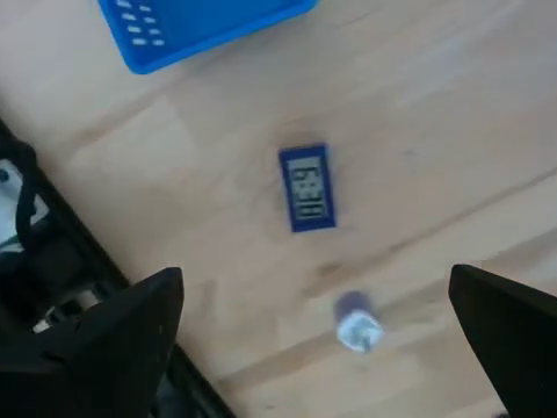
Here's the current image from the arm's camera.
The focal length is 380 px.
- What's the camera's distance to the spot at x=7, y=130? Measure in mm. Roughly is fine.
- roughly 287mm
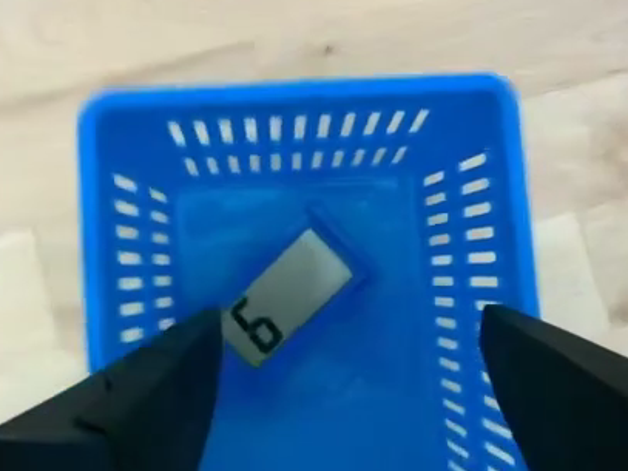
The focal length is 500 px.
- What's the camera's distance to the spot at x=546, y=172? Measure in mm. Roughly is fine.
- roughly 190mm
